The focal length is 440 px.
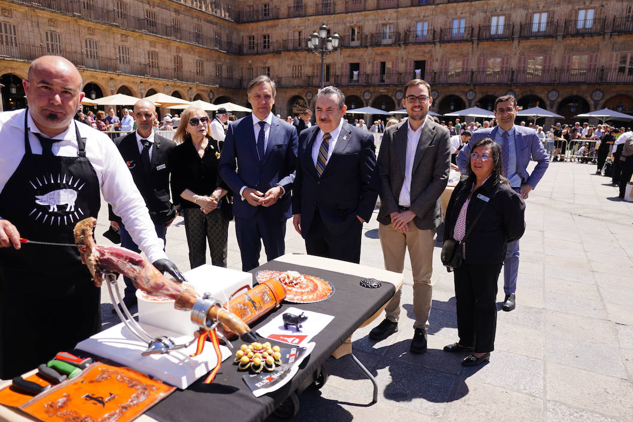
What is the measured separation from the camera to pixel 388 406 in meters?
2.73

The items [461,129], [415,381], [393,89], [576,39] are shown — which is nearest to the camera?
[415,381]

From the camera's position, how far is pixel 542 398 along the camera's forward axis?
2.85 m

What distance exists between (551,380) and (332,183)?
2138 millimetres

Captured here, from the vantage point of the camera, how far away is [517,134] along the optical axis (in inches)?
169

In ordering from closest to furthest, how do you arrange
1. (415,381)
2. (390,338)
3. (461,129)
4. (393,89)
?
(415,381)
(390,338)
(461,129)
(393,89)

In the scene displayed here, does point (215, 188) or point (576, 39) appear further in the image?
point (576, 39)

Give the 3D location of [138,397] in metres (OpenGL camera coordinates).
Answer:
(-0.61, -0.64, -1.49)

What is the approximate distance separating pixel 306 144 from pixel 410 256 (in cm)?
124

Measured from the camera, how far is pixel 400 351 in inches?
136

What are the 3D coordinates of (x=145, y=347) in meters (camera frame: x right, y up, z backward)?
(-0.69, -0.55, -1.78)

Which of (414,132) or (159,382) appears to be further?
(414,132)

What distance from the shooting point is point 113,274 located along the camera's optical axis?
5.85 feet

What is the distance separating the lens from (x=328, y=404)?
8.99 ft

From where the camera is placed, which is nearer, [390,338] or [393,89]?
[390,338]

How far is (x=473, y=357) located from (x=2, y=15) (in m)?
27.3

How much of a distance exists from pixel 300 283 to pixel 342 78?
109 ft

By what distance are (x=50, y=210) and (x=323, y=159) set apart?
202 centimetres

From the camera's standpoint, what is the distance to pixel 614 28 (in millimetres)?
25926

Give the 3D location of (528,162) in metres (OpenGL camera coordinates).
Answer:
(2.09, 0.48, -4.34)

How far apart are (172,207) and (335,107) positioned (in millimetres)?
1900

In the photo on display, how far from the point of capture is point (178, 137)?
4.34 metres

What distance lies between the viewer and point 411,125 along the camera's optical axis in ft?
11.5
